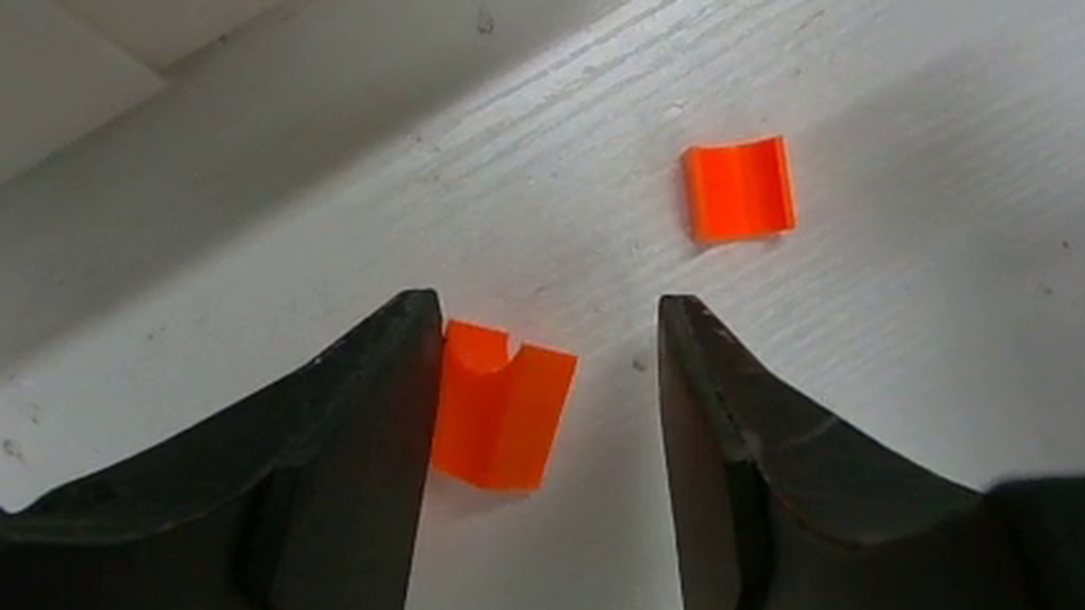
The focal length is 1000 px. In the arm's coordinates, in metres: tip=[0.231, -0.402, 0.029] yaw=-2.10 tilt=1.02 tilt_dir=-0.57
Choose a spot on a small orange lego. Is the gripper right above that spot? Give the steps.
Small orange lego: pixel (494, 402)
Where the gripper would land: (558, 318)
Error right in the image ≈ -0.011 m
Error up in the image ≈ -0.013 m
Image right, in the arm's axes = (cos(yaw), sin(yaw)) = (cos(-2.10), sin(-2.10)) = (-0.505, -0.863)
Image up, in the arm's axes = (-sin(yaw), cos(yaw)) = (0.863, -0.505)
Move = error right × image right + error up × image up = -0.011 × (-0.505, -0.863) + (-0.013) × (0.863, -0.505) = (-0.006, 0.016) m
New position = tip + move = (0.231, -0.402) + (-0.006, 0.016) = (0.225, -0.386) m
Length of the move = √((-0.006)² + 0.016²) = 0.017 m
Lined up (within 0.02 m)? 0.017 < 0.02, so yes
